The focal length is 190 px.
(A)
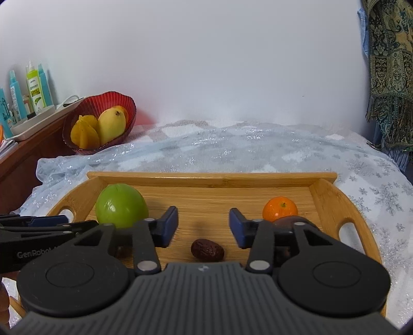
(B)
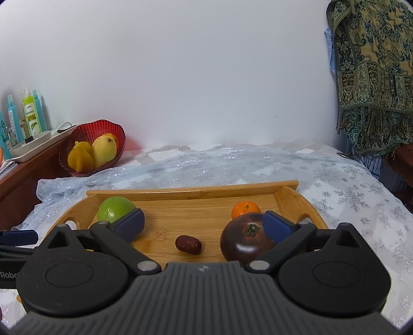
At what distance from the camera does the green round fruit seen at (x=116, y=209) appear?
21.8 centimetres
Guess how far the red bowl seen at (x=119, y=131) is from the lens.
54.2 centimetres
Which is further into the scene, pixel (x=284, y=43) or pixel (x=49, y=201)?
pixel (x=284, y=43)
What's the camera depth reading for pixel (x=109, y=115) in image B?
61.0 centimetres
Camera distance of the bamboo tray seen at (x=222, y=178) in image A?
24.8 centimetres
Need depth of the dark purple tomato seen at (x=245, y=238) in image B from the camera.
17.6 centimetres
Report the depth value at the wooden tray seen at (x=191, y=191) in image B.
30.5 centimetres
